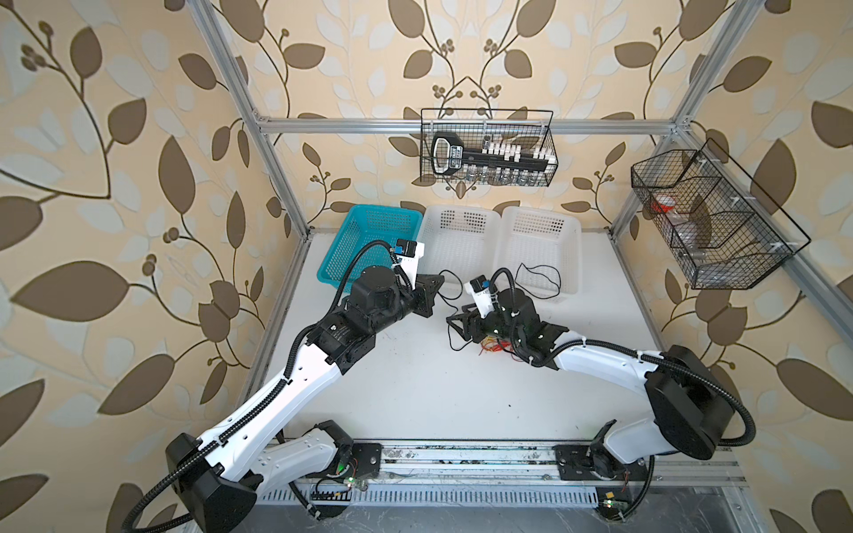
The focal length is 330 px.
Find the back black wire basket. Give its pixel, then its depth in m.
(459, 146), 0.834 m
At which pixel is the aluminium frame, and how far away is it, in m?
(276, 163), 1.028 m
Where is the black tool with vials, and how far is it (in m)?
(500, 162), 0.838 m
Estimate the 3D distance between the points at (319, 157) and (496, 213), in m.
0.607
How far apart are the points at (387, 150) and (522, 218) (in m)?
0.513
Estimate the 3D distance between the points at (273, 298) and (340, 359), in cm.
71.8
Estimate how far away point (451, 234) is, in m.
1.209
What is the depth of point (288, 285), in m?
1.133
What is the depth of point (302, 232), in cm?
124.5
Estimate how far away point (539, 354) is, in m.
0.631
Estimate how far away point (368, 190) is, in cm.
112.4
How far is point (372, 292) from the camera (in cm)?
49.6
